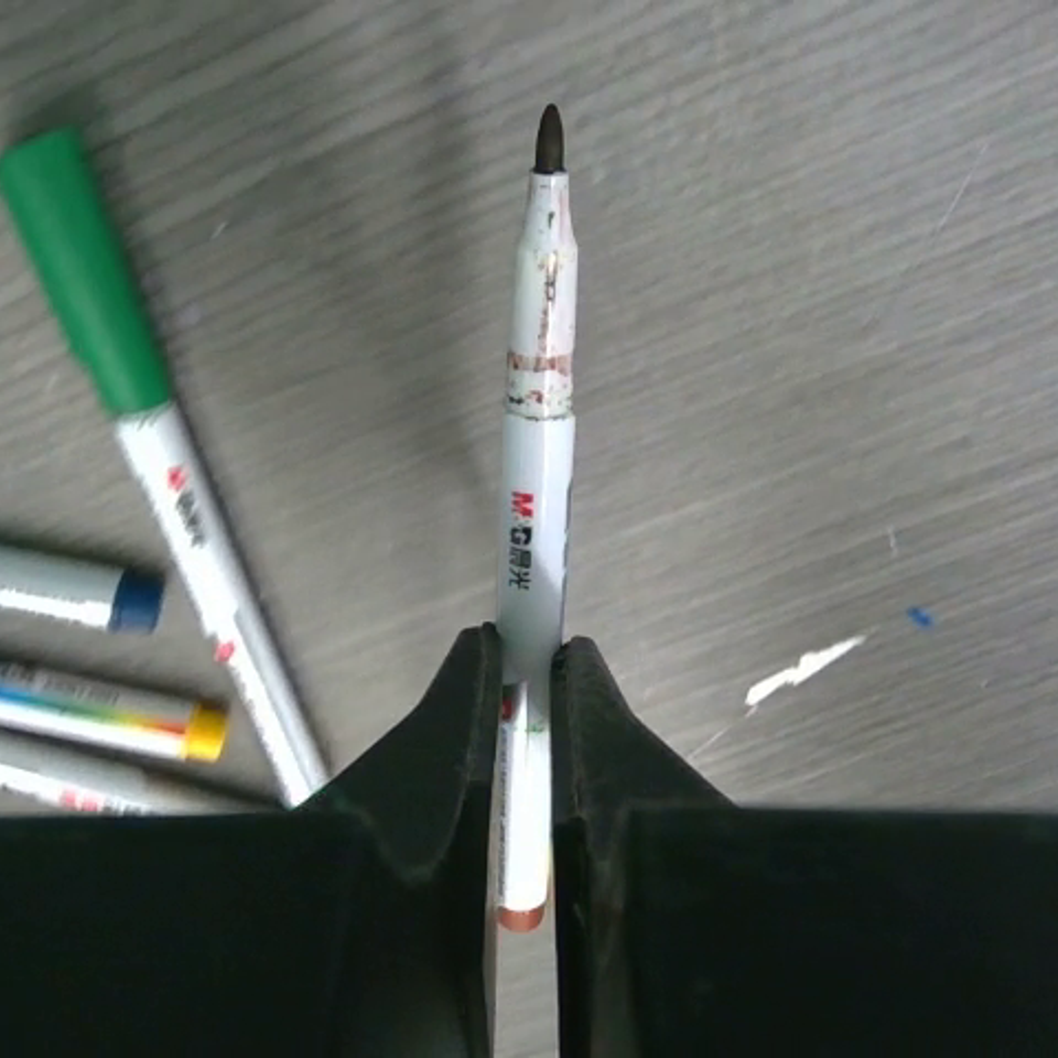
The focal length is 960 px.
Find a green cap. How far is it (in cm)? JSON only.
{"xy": [45, 177], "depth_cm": 13.0}
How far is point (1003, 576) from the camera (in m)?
0.20
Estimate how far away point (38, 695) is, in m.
0.18
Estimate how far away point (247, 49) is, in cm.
13.2
